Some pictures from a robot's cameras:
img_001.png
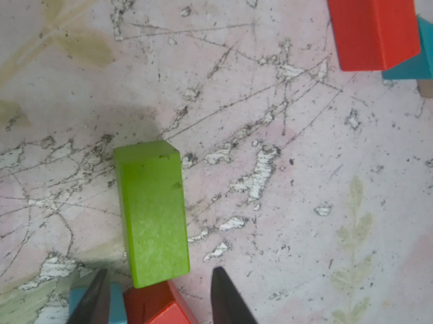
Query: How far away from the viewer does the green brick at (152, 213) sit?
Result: around 135 mm
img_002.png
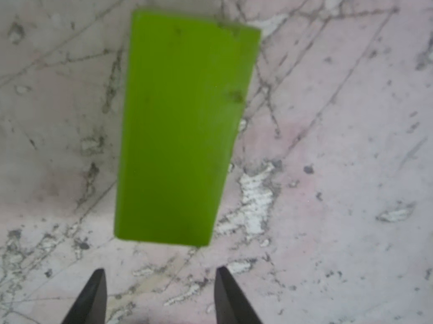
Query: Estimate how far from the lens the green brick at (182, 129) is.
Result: around 71 mm
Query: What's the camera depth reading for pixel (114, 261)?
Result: around 125 mm
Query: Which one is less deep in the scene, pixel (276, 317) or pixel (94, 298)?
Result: pixel (94, 298)
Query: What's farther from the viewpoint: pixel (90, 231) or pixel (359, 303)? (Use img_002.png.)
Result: pixel (359, 303)
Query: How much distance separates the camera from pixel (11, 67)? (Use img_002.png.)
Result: around 79 mm
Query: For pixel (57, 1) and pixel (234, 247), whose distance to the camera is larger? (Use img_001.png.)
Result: pixel (234, 247)
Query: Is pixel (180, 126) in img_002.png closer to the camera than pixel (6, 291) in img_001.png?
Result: yes
